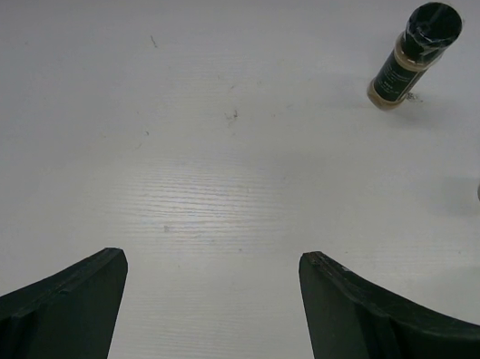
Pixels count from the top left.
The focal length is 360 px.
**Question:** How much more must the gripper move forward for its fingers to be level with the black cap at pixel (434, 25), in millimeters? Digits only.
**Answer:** 215

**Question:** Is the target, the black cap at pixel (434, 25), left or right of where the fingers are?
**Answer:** right

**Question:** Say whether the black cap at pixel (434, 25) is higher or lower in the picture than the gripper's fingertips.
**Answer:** higher

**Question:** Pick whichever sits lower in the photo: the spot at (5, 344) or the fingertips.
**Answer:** the spot at (5, 344)

